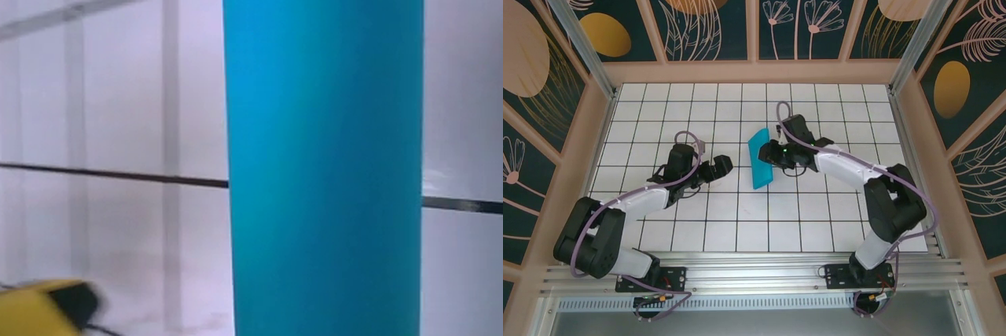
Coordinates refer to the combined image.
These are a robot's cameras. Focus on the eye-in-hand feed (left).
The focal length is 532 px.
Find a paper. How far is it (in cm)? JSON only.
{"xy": [325, 151], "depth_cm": 6.4}
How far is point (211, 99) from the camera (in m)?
0.257
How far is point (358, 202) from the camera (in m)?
0.066
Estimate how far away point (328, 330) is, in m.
0.068
